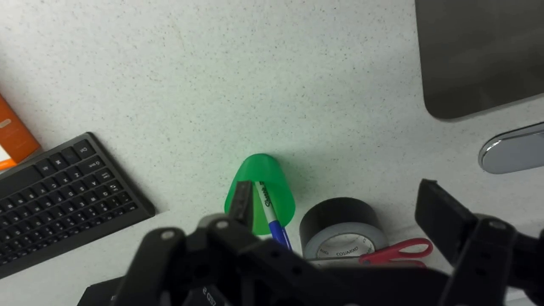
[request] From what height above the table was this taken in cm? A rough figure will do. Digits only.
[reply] 35
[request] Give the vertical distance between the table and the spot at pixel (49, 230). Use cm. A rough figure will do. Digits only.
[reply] 2
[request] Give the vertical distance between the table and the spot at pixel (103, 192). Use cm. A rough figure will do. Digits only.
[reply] 2
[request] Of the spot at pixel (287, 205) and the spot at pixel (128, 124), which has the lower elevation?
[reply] spot at pixel (128, 124)
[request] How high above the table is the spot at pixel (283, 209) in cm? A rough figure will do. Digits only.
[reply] 7
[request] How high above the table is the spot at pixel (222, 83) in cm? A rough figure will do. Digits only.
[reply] 0
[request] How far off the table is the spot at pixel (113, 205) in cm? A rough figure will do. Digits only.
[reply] 2
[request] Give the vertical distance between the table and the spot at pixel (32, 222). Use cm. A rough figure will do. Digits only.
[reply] 2
